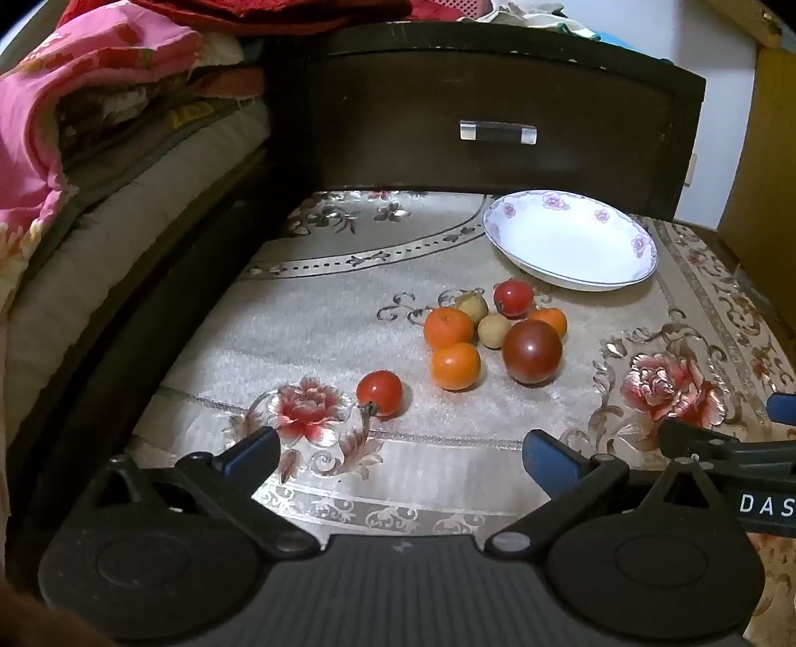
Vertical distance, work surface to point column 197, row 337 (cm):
0
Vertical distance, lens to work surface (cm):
19
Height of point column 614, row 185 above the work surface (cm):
5
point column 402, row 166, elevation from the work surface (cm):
4
